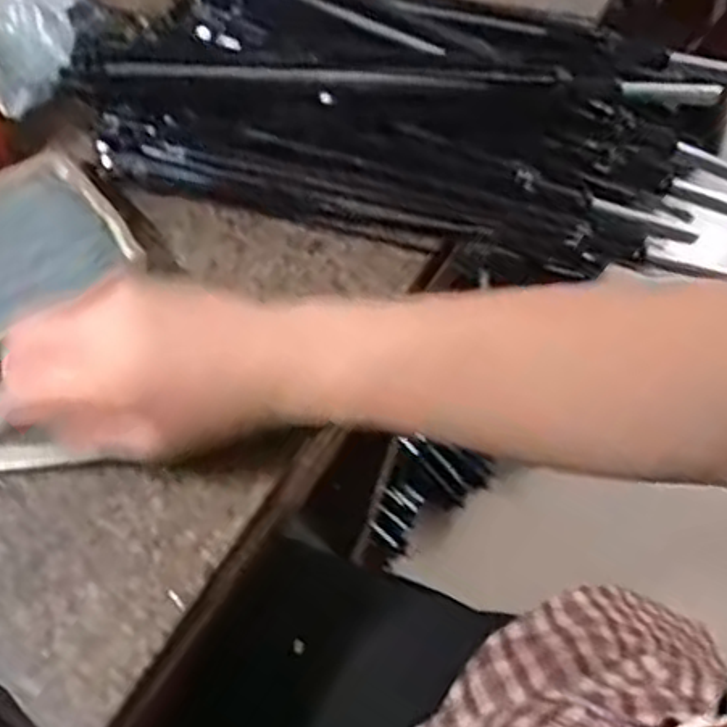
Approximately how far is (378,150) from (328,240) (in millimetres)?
57

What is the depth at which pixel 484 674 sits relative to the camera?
1.791 ft

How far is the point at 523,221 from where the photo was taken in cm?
53.5

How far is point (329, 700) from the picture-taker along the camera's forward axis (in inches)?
22.85

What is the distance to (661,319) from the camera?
15.60 inches

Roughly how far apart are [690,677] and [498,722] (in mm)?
125

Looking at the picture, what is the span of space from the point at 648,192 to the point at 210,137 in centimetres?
23.9

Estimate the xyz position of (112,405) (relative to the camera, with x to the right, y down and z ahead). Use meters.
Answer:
(-0.094, 0.016, 0.366)

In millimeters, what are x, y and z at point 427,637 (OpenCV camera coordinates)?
(37, 165, 619)

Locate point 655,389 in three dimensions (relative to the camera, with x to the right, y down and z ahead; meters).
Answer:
(0.107, 0.009, 0.385)

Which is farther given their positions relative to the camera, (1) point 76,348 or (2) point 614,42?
(2) point 614,42

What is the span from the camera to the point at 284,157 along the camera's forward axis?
52.8cm

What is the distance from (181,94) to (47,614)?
0.885 ft

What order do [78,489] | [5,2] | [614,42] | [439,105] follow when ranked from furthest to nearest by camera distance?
[614,42] > [439,105] > [5,2] > [78,489]

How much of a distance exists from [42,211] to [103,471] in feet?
0.43

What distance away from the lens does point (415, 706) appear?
0.58 metres

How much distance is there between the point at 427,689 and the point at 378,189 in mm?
288

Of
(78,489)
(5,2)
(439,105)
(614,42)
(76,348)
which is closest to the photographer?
(76,348)

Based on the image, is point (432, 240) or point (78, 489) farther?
point (432, 240)

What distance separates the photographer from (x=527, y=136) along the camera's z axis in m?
0.55

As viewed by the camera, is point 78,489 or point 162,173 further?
point 162,173

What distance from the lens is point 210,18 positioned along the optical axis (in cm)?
55.8

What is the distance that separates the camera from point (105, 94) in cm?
50.3
